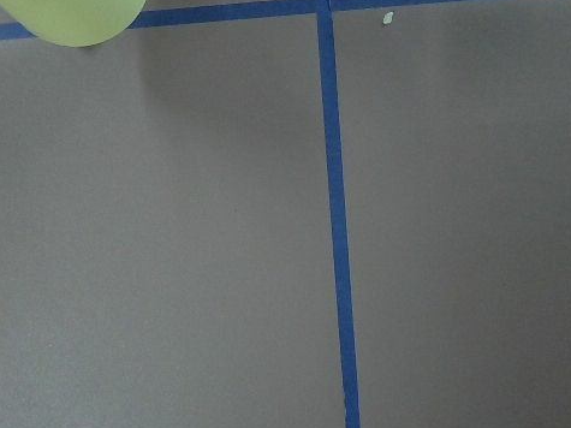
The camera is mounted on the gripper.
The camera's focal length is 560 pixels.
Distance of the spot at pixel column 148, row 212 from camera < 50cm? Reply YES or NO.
YES.
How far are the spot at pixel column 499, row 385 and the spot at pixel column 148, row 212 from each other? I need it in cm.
25.7cm.
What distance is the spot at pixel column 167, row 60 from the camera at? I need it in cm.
34.6cm.
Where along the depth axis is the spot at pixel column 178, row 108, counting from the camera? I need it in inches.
13.8in.
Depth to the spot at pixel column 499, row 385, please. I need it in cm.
37.6cm.
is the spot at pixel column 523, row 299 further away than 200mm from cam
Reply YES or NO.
YES.
